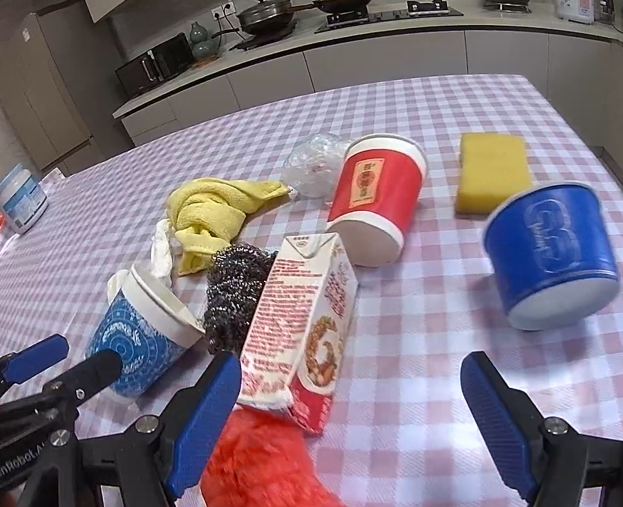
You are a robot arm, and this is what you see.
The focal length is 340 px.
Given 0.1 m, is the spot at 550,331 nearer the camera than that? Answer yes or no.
no
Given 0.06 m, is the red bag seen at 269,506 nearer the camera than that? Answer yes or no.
no
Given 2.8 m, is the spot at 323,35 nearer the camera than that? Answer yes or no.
yes
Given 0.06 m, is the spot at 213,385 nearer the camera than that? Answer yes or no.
no
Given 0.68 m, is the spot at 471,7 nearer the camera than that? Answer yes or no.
no
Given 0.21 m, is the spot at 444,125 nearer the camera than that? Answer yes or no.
no
